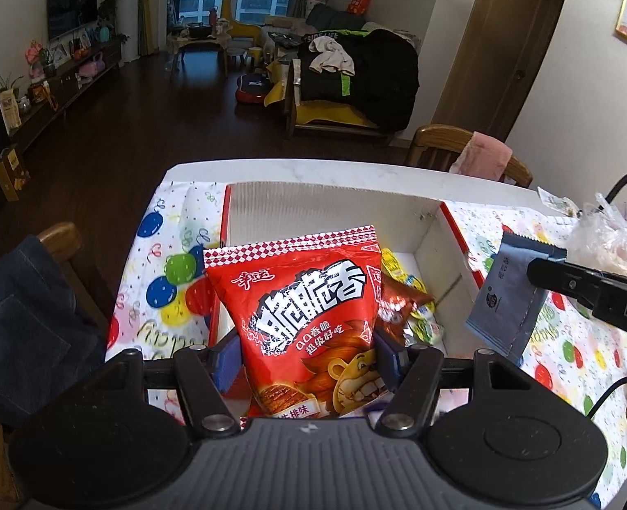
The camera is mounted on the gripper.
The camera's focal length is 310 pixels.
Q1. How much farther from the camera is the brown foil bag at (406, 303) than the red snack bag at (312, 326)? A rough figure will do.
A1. 0.16 m

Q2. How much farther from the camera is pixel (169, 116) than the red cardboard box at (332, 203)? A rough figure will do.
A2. 1.70 m

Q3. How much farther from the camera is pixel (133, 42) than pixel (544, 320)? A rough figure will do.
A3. 2.52 m

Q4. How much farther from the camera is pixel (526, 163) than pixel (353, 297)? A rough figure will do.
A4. 0.92 m

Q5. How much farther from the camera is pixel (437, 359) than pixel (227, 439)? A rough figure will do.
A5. 0.04 m

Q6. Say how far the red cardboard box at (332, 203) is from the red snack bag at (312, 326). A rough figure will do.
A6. 0.25 m

